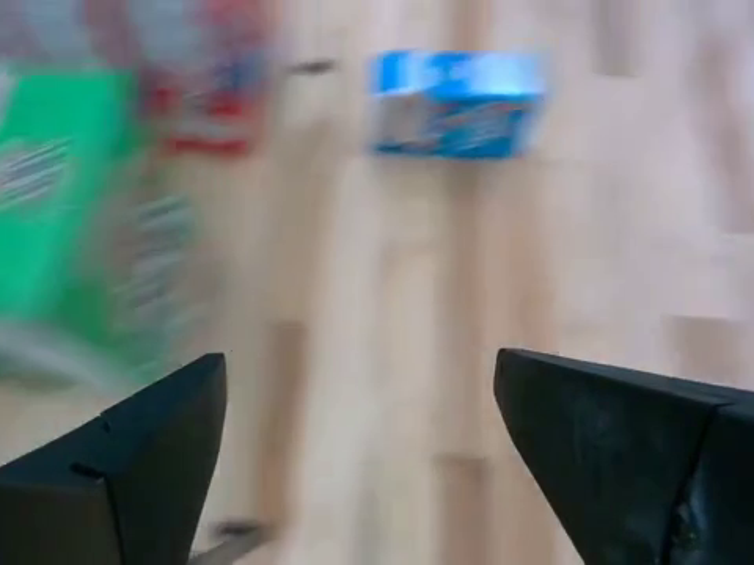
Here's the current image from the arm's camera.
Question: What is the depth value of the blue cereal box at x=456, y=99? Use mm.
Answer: 376 millimetres

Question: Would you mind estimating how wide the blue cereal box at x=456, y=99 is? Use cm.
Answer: 8.3 centimetres

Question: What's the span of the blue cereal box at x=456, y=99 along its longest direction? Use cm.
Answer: 12.3 centimetres

